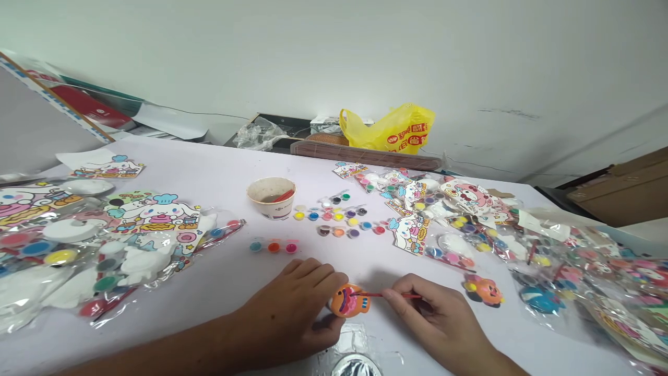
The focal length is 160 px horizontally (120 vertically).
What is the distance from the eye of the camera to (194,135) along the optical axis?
0.949m

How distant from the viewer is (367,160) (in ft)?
1.521

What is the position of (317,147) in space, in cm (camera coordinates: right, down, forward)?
(-3.0, -13.2, 42.0)

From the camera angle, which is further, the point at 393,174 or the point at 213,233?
the point at 393,174

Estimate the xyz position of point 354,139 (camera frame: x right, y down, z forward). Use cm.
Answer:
(8.7, -21.0, 56.0)

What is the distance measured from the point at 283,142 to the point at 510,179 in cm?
169.8

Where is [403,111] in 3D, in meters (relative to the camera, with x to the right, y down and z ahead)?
(0.234, -0.313, 0.516)

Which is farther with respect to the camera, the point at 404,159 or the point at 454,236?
the point at 404,159

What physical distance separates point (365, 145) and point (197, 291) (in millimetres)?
567

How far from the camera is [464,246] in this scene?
0.295 metres

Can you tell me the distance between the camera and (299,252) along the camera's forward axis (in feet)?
0.850

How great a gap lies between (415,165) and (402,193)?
0.573 feet

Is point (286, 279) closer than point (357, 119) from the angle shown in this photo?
Yes

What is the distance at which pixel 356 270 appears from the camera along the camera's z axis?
9.87 inches

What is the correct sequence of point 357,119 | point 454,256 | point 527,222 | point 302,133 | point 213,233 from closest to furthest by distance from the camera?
point 213,233 → point 454,256 → point 527,222 → point 357,119 → point 302,133

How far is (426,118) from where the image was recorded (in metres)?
0.532

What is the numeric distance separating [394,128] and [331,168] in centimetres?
29.5

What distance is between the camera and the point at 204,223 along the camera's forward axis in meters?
0.258

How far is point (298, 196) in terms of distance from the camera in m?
0.354

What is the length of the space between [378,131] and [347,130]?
0.110 meters

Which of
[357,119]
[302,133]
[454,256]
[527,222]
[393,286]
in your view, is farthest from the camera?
[302,133]

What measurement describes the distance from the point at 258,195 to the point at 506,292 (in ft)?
1.487

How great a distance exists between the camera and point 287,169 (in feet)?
1.365
